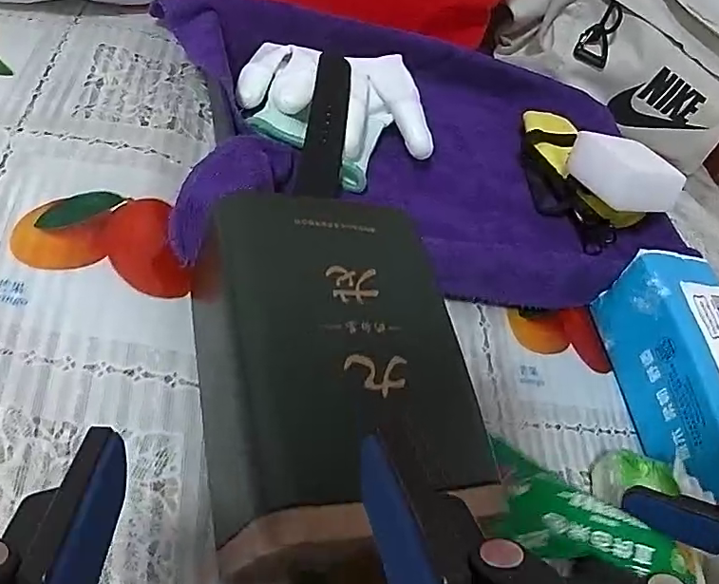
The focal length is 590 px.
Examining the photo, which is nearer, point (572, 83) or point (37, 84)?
point (37, 84)

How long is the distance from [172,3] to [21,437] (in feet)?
0.852

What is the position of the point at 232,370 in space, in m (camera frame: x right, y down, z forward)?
(-0.036, 0.023, 0.162)

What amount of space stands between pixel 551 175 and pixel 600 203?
0.040m

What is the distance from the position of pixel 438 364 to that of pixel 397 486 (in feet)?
0.285

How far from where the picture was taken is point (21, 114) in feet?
0.829

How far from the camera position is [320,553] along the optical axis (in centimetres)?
14.8

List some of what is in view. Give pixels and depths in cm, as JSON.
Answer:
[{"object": "Nike pouch", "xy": [633, 62], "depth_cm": 46.0}, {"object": "white foam block", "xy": [623, 171], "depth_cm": 32.8}, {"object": "dark green box", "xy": [329, 356], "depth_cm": 16.6}, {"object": "purple towel", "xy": [462, 204], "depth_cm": 34.1}]

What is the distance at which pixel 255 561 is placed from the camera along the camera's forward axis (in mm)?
139

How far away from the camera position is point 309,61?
31.7 centimetres

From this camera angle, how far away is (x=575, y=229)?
1.245 ft

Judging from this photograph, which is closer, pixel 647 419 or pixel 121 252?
pixel 121 252

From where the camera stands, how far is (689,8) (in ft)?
1.470

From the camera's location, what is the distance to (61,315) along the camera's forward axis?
202mm

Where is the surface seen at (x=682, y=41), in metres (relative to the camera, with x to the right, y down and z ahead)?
(0.321, -0.232, 0.461)

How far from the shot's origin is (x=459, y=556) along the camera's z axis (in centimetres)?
8.0

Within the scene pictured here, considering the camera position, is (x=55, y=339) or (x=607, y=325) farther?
(x=607, y=325)

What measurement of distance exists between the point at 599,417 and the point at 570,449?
0.115ft
